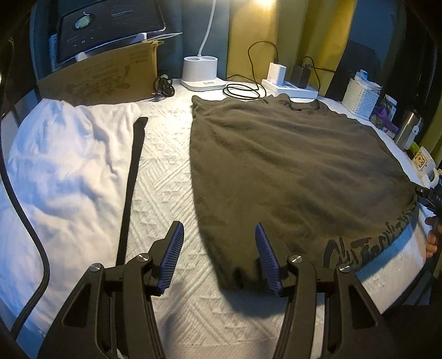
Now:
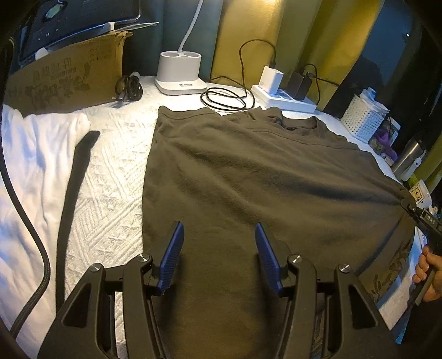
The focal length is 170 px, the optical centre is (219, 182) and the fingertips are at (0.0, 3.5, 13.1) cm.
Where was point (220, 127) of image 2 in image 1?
[244, 108]
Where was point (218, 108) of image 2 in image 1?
[238, 97]
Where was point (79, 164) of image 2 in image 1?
[138, 137]
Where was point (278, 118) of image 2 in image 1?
[287, 102]
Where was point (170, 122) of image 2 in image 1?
[202, 106]
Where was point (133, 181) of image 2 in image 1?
[187, 145]
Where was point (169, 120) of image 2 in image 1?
[202, 104]
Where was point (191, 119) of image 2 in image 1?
[218, 104]
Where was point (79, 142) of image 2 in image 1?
[135, 121]
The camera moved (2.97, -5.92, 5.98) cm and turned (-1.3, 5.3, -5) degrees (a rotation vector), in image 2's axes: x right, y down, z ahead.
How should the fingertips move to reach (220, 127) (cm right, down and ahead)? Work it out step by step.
Match in image 1: (244, 108)
Lens distortion: too large to triangulate
Estimated depth ≈ 21.2 cm
Right of the camera ≈ 0.2 cm
Down from the camera ≈ -7.1 cm
Offset = (right, down, depth) - fingertips = (0.2, -7.1, 21.2) - (0.0, 3.5, 13.1) = (0.2, -10.6, 8.1) cm
Would the fingertips close on that exact spot? no
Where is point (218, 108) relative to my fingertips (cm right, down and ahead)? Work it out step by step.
Match in image 1: (238, 97)
Lens distortion: too large to triangulate
Estimated depth ≈ 27.5 cm
Right of the camera ≈ -0.2 cm
Down from the camera ≈ -13.0 cm
Offset = (right, down, depth) - fingertips = (-0.2, -13.0, 27.5) - (0.0, 3.5, 13.1) = (-0.2, -16.5, 14.4) cm
Would the fingertips close on that exact spot? no
